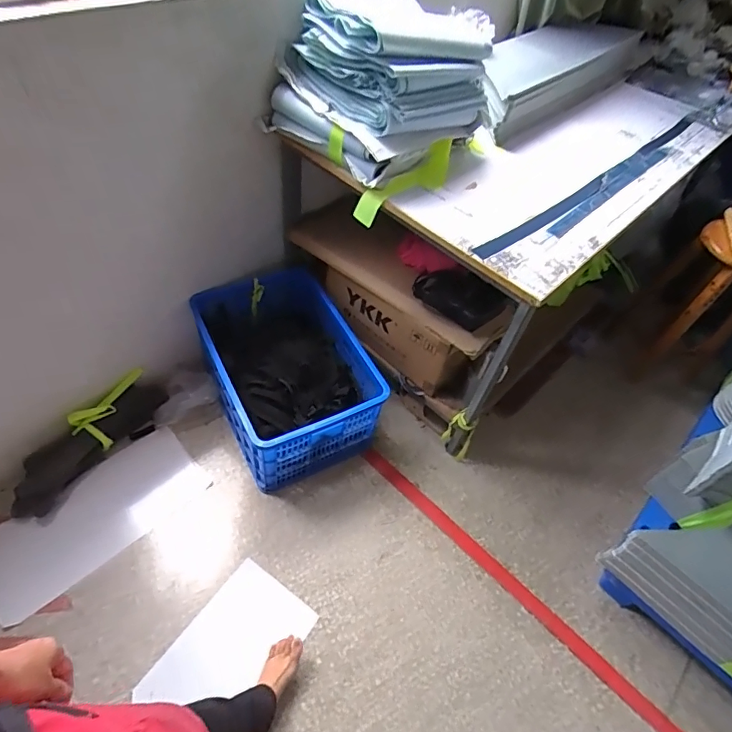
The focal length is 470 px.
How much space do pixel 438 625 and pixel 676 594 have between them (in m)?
0.573

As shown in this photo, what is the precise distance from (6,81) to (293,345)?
90.9 cm

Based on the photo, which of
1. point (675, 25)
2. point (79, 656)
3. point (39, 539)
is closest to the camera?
point (79, 656)

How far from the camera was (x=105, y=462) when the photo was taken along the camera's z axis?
1.370 m

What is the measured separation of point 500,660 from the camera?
3.945 feet

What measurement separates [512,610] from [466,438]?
496mm

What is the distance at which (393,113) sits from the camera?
42.74 inches

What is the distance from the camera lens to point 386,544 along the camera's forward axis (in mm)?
1346

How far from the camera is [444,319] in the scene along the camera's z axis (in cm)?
134.9

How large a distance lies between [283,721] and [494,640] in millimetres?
549

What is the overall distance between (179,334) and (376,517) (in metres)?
0.833

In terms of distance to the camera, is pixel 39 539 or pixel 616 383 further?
pixel 616 383

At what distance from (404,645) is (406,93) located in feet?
4.348

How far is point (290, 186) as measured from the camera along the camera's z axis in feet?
4.633

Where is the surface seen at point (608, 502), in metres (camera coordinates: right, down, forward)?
(0.767, 0.430, 1.498)

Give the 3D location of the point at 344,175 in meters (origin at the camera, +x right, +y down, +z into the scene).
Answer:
(-0.054, -0.482, 1.200)

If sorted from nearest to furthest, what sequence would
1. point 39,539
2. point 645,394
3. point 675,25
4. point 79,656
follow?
point 79,656, point 39,539, point 645,394, point 675,25

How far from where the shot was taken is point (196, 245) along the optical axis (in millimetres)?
1478

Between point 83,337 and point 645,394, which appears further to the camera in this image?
point 645,394

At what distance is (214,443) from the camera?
57.68 inches

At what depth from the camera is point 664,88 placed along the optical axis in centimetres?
197.4

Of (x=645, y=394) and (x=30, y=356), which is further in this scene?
(x=645, y=394)

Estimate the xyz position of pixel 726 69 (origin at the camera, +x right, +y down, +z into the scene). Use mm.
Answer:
(1493, -1227, 1964)
